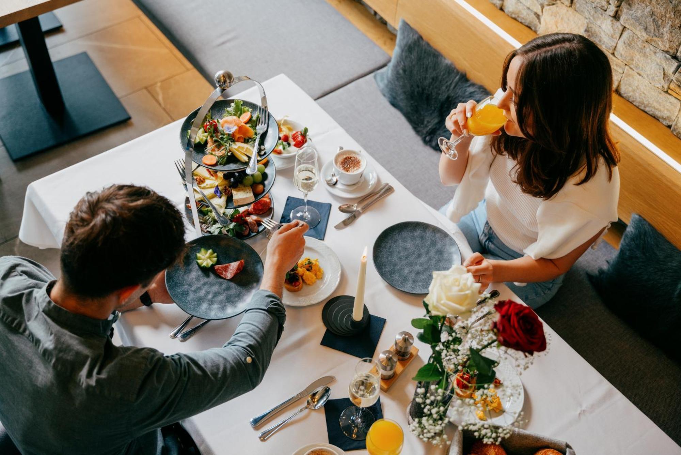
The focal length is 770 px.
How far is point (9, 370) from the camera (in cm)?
156.5
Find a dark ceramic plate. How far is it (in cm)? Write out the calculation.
Location: (209, 284)
Edges: (171, 296), (261, 260)
Size in the image = √((261 - 171)² + (296 - 260)²) = 97 px
Physical size ≈ 24.0 cm
Distance from the camera = focal length × physical size / size in the image = 770 × 24.0 / 97 = 190.5 cm
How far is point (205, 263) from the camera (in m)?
1.917
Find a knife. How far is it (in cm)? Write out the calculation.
Location: (291, 400)
Edges: (250, 424), (334, 376)
Size in the image = √((334 - 250)² + (424 - 376)²) = 97 px
Physical size ≈ 22.0 cm
Distance from the camera = focal length × physical size / size in the image = 770 × 22.0 / 97 = 174.6 cm
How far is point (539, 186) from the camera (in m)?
2.015
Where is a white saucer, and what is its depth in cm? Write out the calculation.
Location: (322, 283)
Edges: (301, 306), (328, 246)
Size in the image = √((328 - 301)² + (306 - 246)²) = 66 px
Physical size ≈ 16.5 cm
Distance from the camera = focal length × physical size / size in the image = 770 × 16.5 / 66 = 192.5 cm
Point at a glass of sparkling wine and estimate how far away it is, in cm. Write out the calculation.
Location: (361, 399)
Edges: (352, 439), (370, 358)
Size in the image = √((370 - 352)² + (439 - 358)²) = 83 px
Physical size ≈ 18.1 cm
Distance from the camera = focal length × physical size / size in the image = 770 × 18.1 / 83 = 167.9 cm
